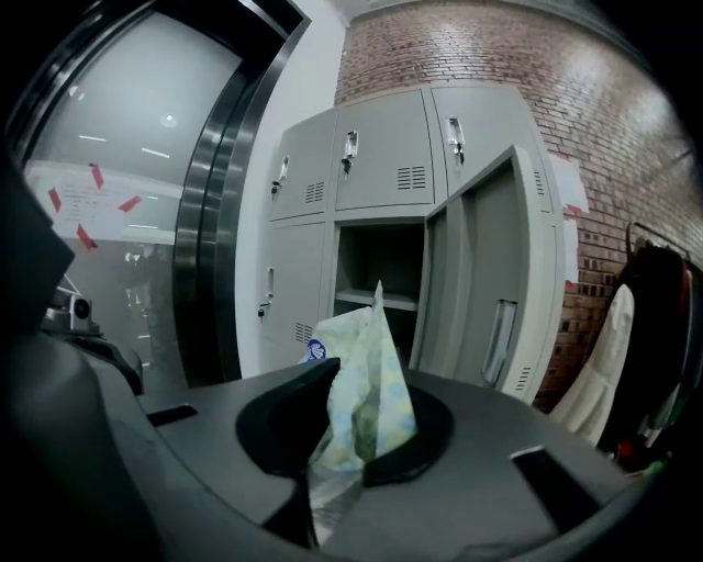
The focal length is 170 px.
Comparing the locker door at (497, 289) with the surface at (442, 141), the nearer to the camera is the locker door at (497, 289).
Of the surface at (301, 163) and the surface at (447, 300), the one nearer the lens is the surface at (447, 300).
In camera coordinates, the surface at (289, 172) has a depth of 0.54 meters.
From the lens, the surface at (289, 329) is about 0.54 meters away.
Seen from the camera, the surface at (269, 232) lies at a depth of 0.58 meters.
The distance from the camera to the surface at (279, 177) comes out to 0.56 meters.
